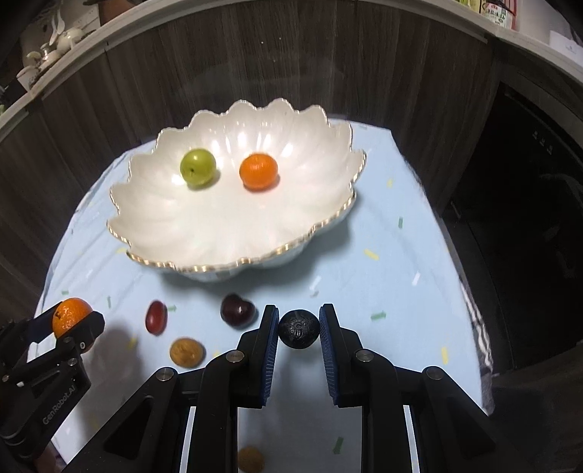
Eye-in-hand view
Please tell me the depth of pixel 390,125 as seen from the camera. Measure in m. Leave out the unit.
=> 0.540
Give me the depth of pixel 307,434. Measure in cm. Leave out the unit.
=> 12.8
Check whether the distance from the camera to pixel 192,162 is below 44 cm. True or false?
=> True.
